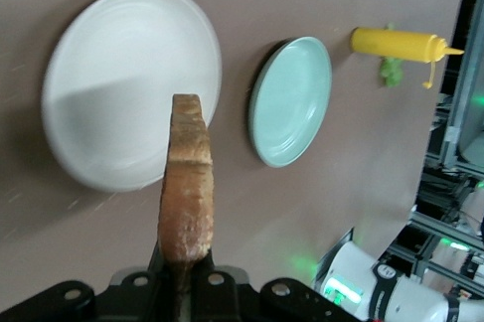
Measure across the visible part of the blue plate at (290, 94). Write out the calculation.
True size ~ 20.2 cm
Edges: (268, 164), (310, 36)
Apparent size = sqrt((310 - 268)**2 + (164 - 36)**2) = 135 px
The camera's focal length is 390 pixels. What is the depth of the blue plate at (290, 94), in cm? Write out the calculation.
Distance from the camera = focal length * true size / apparent size = 390 * 20.2 / 135 = 58.4 cm
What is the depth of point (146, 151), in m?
0.404
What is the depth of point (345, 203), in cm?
93.1
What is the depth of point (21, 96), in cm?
31.4
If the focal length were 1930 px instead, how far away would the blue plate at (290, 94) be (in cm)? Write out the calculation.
Distance from the camera = focal length * true size / apparent size = 1930 * 20.2 / 135 = 288.8 cm
